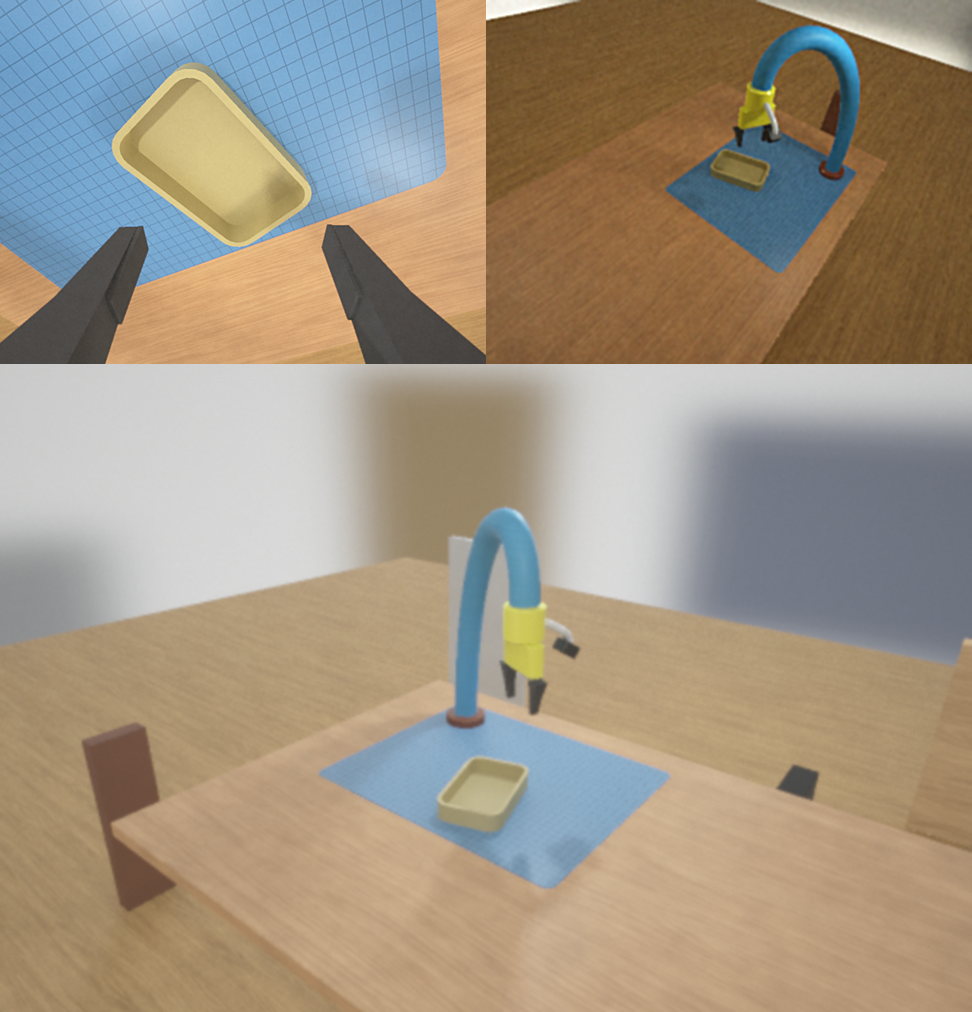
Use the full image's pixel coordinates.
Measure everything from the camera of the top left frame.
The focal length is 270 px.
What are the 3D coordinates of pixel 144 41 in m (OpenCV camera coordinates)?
(-0.085, -0.122, 0.234)

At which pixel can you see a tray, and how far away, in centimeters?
[211,157], 29.2 centimeters

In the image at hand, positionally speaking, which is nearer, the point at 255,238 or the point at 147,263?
the point at 255,238

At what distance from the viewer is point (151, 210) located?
331 mm

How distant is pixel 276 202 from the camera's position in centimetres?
32.6

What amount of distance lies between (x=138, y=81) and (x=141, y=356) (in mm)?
511

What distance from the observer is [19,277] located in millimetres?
389

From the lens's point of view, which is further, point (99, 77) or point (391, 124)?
point (391, 124)

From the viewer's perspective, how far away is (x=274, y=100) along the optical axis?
0.869 feet

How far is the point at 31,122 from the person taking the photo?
0.269 m

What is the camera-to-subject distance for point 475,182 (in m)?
0.326

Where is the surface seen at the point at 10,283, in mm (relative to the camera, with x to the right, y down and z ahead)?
(-338, 148, 395)

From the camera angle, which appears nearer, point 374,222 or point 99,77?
point 99,77

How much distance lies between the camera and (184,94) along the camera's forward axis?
0.840 feet

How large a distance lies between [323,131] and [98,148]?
237mm

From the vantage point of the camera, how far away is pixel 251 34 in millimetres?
234

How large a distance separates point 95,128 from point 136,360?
0.473 m

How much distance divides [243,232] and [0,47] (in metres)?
0.291
